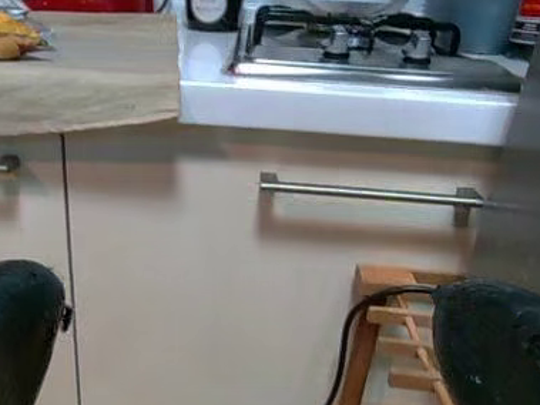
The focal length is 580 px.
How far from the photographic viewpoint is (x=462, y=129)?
50.9cm

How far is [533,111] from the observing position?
1.480 feet

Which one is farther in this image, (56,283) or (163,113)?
(163,113)

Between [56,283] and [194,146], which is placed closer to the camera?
[56,283]

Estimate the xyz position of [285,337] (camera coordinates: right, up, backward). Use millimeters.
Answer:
(16, -140, -597)

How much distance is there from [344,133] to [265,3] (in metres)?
0.492

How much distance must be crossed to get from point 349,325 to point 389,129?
0.189 m

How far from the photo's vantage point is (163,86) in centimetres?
48.4

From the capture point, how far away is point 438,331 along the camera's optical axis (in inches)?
4.10

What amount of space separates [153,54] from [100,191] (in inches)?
6.03

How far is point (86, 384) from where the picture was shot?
62.7 cm

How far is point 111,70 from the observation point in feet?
1.636

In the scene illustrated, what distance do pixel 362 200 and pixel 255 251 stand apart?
112mm

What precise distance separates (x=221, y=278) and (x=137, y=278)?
0.086 meters

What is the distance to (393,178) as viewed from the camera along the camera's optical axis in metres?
0.534

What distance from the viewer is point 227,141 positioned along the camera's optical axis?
0.521 metres

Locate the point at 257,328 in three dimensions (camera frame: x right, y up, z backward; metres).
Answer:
(-0.014, -0.131, -0.594)

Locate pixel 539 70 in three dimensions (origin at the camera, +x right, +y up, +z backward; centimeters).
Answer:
(19.4, 9.5, -45.1)

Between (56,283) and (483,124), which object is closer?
(56,283)

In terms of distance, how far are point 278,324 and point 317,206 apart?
0.135 metres

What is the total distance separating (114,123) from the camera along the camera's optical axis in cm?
48.3
